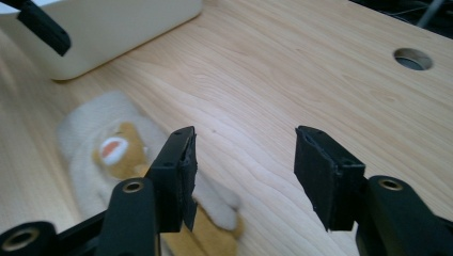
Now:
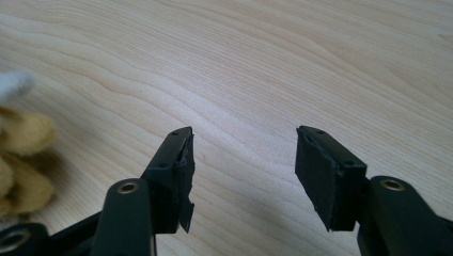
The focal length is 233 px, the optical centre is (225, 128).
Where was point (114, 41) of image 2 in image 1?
[257, 130]
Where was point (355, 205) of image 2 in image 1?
on the gripper
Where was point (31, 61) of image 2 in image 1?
hidden
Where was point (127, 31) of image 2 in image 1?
[267, 123]
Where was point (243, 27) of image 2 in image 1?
[366, 143]
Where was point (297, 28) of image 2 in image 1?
[416, 156]
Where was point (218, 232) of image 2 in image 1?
out of view
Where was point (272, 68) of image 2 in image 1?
hidden
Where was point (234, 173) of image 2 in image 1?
out of view
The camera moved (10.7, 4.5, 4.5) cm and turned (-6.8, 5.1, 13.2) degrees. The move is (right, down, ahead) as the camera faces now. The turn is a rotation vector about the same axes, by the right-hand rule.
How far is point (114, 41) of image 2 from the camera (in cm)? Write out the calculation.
Same point in image 1: (257, 130)
Lens distortion: small
Without the rotation = (257, 130) rotated by (6.8, -5.1, -13.2) degrees = (233, 98)
Disparity in x = 233 − 114 = 119 px
Pixels from centre = 233 − 225 = 8 px
Depth = (focal length × move right − pixels from centre × move ahead) / disparity = (233 × 10.7 − 8 × 4.5) / 119 = (2493.1 − 36) / 119 = 2457.1 / 119 = 20.6 cm
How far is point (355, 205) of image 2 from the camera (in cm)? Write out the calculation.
Same point in image 1: it moves with the camera, so can't triangulate
Depth ≈ 7.2 cm
